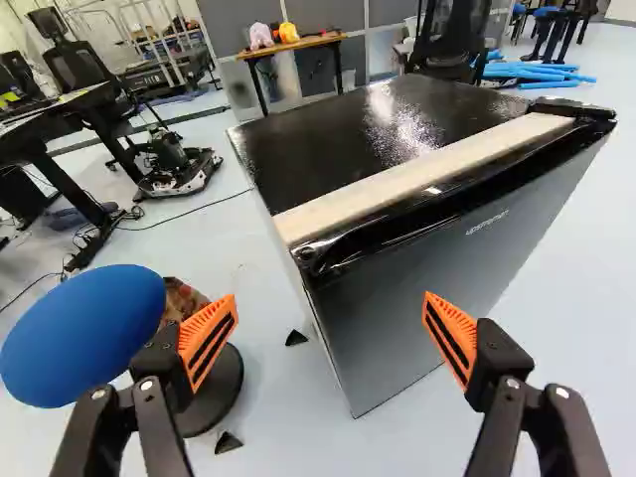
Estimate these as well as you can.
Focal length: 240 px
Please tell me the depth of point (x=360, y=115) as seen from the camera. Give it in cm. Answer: Roughly 41.6 cm
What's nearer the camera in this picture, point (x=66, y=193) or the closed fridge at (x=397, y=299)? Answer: The closed fridge at (x=397, y=299)
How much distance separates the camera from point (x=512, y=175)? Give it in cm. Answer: Roughly 27.0 cm
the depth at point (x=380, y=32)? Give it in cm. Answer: Roughly 259.4 cm
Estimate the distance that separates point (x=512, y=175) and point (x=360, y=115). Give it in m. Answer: Roughly 0.259 m
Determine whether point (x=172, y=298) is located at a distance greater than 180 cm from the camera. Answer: Nope
